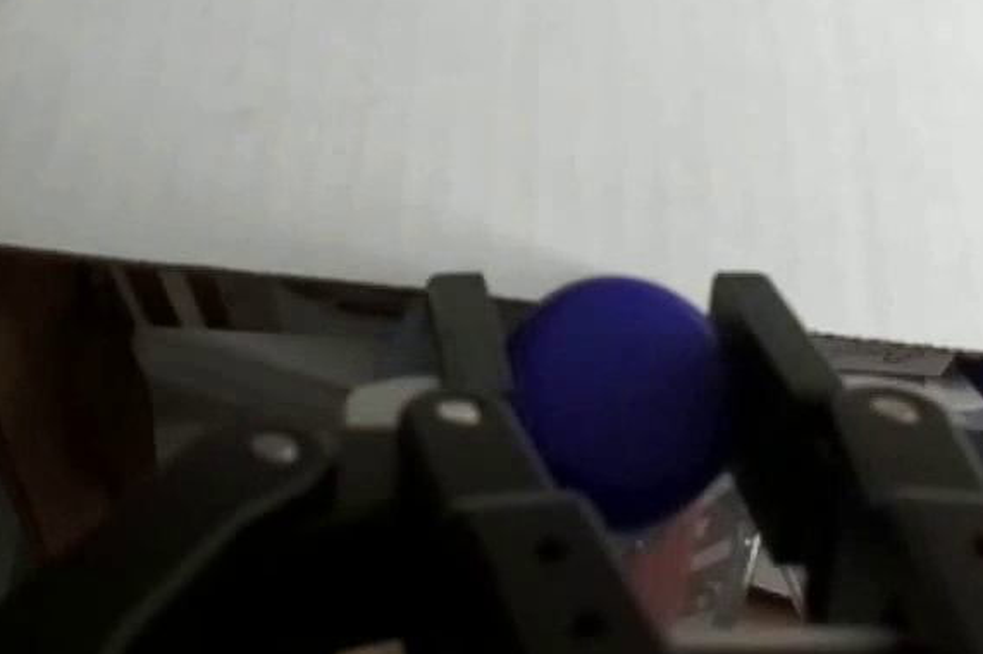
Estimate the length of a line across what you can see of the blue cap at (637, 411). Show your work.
Real span ≈ 2.9 cm
Edges: (566, 286), (688, 502)
Apparent span = √((688 − 566)² + (502 − 286)²) = 248 px
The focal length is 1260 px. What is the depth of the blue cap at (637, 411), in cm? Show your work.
Distance = focal length × real span ÷ apparent span = 1260 × 2.9 ÷ 248 = 14.7 cm
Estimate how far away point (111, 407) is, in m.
0.299
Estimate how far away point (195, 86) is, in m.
0.189
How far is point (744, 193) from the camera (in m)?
0.190
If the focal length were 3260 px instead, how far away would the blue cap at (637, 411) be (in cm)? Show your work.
Distance = focal length × real span ÷ apparent span = 3260 × 2.9 ÷ 248 = 38.1 cm
